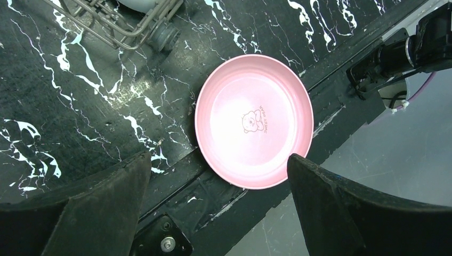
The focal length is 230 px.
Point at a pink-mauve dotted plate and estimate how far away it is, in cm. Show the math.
Pixel: (255, 118)
Edges: (254, 54), (254, 189)
Apparent size = 189 - 54 = 135 px
Actual size: about 19.8 cm
Depth = focal length * actual size / apparent size = 230 * 19.8 / 135 = 33.7 cm
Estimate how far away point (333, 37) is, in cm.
43.6
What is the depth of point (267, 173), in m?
0.361
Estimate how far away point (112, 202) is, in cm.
9.8
